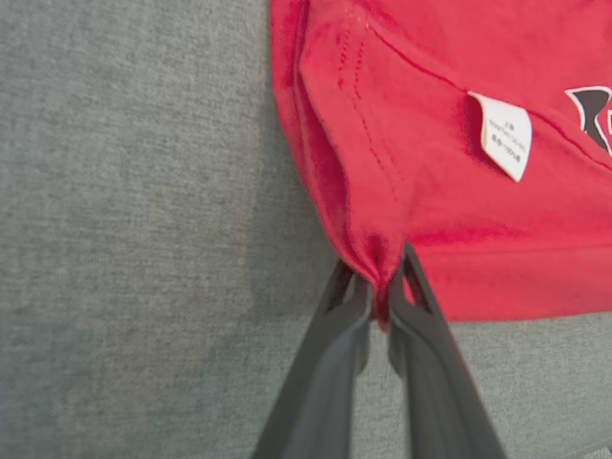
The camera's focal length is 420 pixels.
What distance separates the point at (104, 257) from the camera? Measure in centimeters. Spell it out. ten centimetres
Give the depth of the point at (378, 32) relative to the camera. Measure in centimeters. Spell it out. thirteen centimetres
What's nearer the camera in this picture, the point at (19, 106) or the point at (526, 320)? the point at (19, 106)
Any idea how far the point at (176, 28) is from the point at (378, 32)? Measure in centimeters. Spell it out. six centimetres
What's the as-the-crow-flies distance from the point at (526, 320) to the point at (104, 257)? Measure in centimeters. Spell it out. fifteen centimetres
